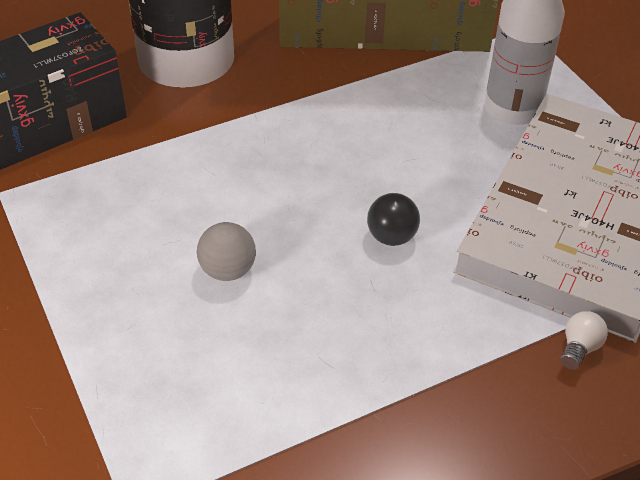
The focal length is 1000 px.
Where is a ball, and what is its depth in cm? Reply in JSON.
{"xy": [393, 219], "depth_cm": 72.7}
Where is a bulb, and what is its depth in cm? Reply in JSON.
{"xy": [583, 338], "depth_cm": 67.4}
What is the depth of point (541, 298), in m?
0.715
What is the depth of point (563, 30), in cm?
94.7
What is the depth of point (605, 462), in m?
0.636
